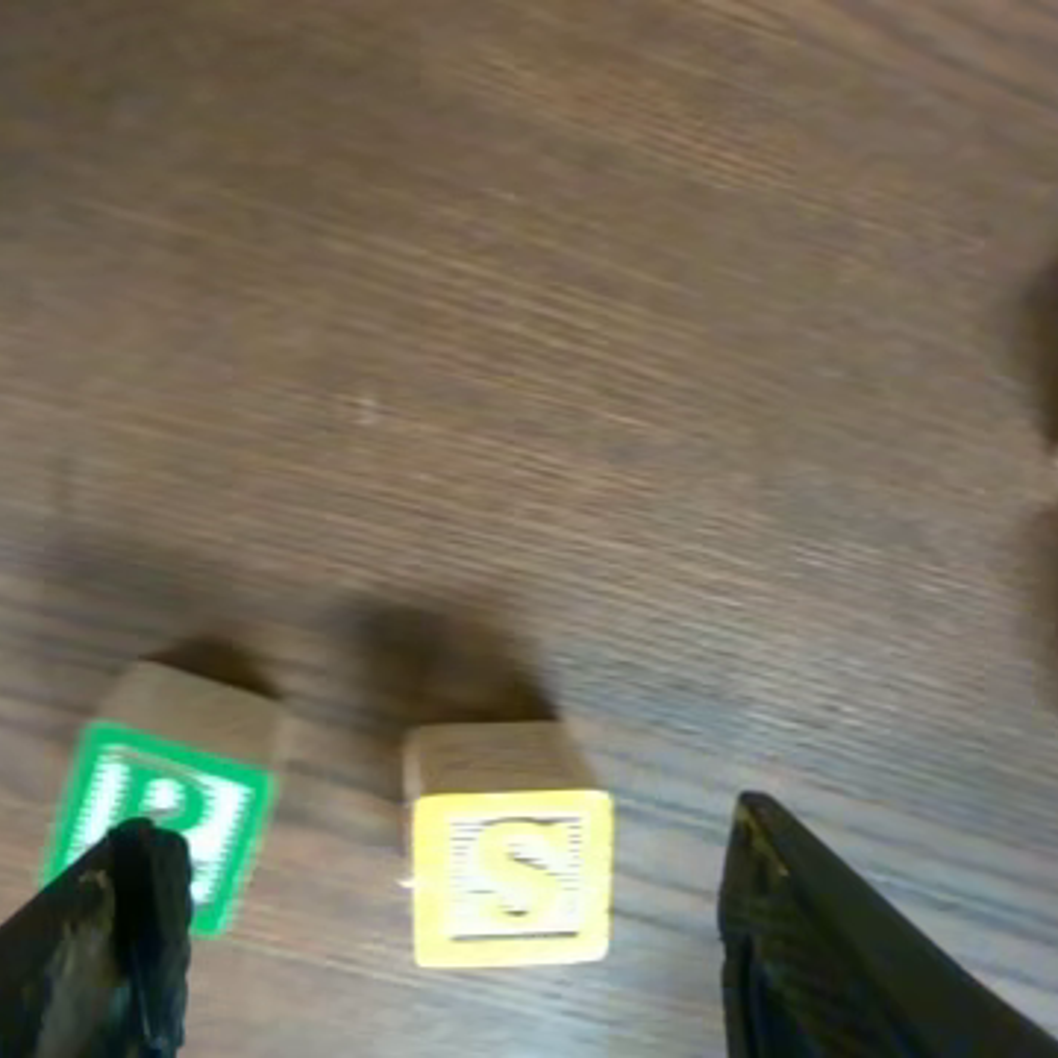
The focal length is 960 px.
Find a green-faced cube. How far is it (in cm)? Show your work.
Pixel: (174, 753)
Opposite edges: (75, 766), (263, 826)
Apparent span = sqrt((263 - 75)^2 + (826 - 766)^2) = 197 px
Physical span: about 3.0 cm
Distance from the camera = focal length * physical span / apparent span = 960 * 3.0 / 197 = 14.6 cm
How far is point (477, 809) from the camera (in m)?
0.152
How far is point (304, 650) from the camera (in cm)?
17.7
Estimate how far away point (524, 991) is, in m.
0.191
